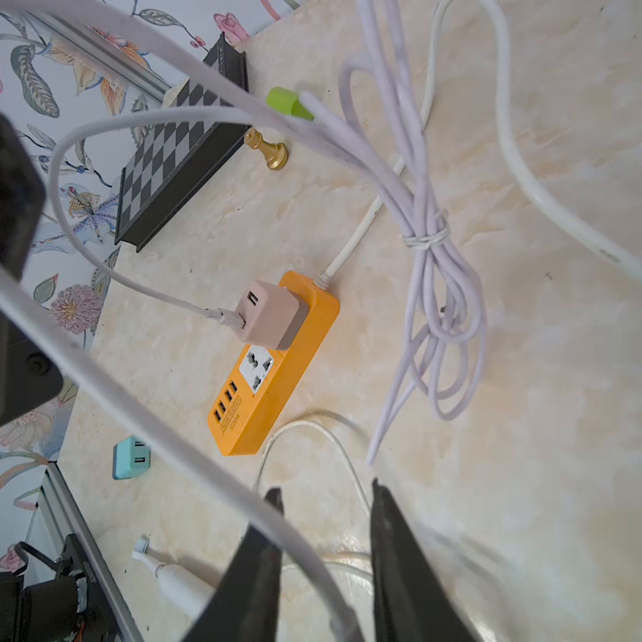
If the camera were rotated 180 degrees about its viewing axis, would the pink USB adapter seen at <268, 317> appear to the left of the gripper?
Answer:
no
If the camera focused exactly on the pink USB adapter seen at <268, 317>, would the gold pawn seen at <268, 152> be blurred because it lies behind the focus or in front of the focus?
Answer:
behind the focus
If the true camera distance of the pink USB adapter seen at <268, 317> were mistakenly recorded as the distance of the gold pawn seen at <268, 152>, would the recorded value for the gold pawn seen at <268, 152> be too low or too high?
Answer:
too low
